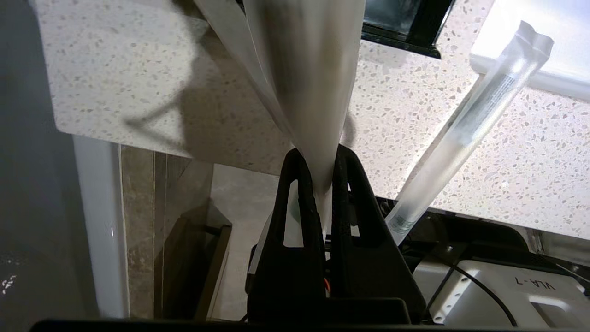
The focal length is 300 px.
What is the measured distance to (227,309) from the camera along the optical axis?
1.477m

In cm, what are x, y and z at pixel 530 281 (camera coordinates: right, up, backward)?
(33.9, -16.3, -43.2)

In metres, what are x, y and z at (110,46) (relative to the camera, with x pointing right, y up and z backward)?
(-0.139, 0.092, -0.224)

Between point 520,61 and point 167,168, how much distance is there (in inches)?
22.28

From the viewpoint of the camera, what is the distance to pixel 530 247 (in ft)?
1.555

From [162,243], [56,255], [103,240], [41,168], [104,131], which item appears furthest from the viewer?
[56,255]

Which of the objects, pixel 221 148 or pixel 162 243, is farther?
pixel 162 243

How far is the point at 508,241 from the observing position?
0.479m

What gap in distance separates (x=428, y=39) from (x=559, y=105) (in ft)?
0.521

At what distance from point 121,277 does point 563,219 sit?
76.7cm

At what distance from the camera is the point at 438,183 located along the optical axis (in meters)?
0.265

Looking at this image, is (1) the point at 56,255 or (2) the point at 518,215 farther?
(1) the point at 56,255

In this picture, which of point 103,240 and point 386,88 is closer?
point 386,88

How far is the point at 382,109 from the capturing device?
0.807 ft

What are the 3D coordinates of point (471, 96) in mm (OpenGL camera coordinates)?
(140, 58, -240)

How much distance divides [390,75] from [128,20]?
198mm

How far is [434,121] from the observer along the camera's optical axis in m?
0.250

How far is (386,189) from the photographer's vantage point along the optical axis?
28.2 cm

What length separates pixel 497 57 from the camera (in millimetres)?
225

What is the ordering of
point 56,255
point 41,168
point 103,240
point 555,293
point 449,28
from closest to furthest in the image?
point 449,28
point 555,293
point 103,240
point 41,168
point 56,255

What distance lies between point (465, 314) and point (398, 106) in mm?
376

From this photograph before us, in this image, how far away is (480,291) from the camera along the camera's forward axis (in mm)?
424

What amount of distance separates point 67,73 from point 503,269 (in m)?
0.571
